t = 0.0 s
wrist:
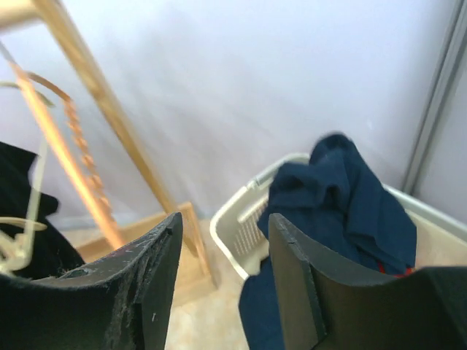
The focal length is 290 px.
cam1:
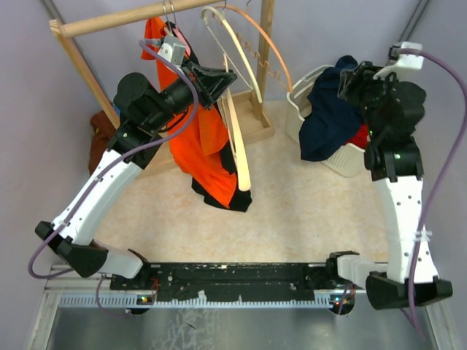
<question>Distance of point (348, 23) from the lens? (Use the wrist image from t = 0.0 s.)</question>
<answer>The distance between the lens and point (348, 23) is 458 millimeters.</answer>
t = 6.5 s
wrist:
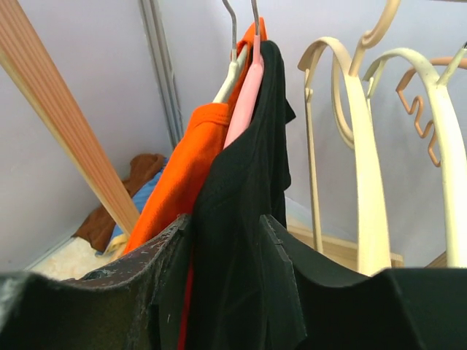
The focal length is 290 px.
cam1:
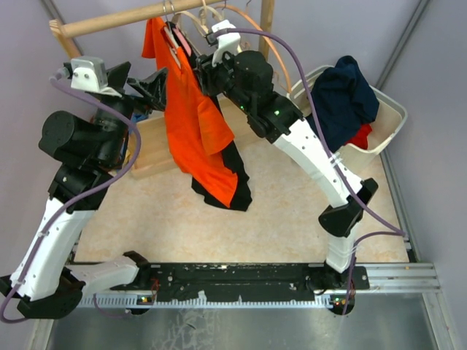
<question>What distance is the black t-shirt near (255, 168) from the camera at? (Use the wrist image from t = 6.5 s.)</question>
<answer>The black t-shirt near (255, 168) has a depth from the camera of 157 millimeters.</answer>
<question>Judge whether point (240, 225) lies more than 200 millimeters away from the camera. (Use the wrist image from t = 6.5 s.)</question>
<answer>No</answer>
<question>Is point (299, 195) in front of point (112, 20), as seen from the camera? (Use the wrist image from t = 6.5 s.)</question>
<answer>No</answer>
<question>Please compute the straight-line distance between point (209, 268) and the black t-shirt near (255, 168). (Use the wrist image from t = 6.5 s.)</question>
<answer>In the real scene, point (209, 268) and the black t-shirt near (255, 168) are separated by 58 millimeters, point to point.</answer>
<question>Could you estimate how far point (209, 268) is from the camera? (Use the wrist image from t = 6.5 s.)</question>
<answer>Point (209, 268) lies at roughly 140 millimeters from the camera.</answer>
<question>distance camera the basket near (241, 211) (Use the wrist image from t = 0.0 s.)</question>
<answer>The camera is separated from the basket near (241, 211) by 561 millimeters.</answer>
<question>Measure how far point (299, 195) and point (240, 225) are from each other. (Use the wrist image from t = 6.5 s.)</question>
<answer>The Euclidean distance from point (299, 195) to point (240, 225) measures 585 millimeters.</answer>
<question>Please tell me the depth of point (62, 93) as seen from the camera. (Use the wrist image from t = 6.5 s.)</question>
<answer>Point (62, 93) lies at roughly 353 millimeters from the camera.</answer>
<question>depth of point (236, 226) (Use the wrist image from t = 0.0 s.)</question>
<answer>As far as I can tell, point (236, 226) is 559 millimeters from the camera.</answer>
